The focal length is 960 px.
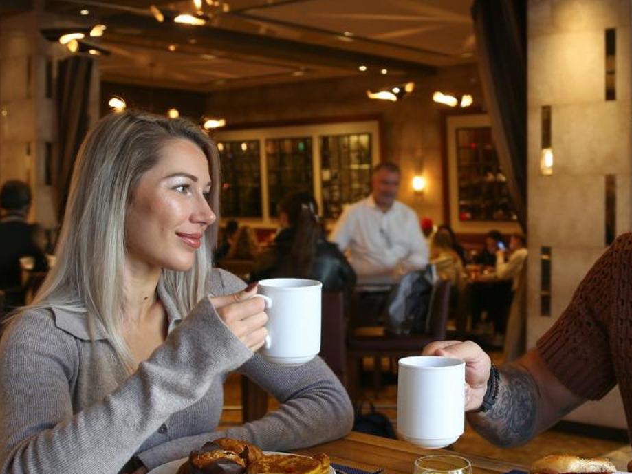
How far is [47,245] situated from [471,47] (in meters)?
5.14

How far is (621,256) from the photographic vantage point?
6.24 feet

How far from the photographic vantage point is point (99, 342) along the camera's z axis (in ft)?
6.04

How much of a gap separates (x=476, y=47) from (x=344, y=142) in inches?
312

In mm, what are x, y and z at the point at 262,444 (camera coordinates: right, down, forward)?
(-96, 382, 1815)

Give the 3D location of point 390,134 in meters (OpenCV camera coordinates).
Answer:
(1.08, -1.48, 13.78)

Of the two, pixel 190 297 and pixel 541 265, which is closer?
pixel 190 297

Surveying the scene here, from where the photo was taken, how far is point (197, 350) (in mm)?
1435

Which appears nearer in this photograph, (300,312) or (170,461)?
(300,312)

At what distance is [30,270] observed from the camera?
7148 mm

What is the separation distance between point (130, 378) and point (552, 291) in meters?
4.72

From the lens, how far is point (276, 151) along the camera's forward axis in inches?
604

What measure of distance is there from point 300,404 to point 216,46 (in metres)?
8.90

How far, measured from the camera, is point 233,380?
7675 mm

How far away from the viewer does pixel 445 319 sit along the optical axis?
5376 millimetres

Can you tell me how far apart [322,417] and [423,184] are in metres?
11.6

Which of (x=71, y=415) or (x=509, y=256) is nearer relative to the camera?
(x=71, y=415)

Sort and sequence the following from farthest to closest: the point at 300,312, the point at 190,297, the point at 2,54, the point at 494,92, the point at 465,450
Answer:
the point at 2,54 → the point at 494,92 → the point at 465,450 → the point at 190,297 → the point at 300,312

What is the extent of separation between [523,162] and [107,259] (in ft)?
15.6

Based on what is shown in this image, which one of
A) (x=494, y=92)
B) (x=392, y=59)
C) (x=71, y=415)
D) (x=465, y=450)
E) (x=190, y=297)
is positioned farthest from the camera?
(x=392, y=59)

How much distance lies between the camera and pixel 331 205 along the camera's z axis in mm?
14619

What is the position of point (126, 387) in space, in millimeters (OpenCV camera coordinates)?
(-281, 226, 1495)

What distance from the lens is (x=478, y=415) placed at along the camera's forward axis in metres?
1.76
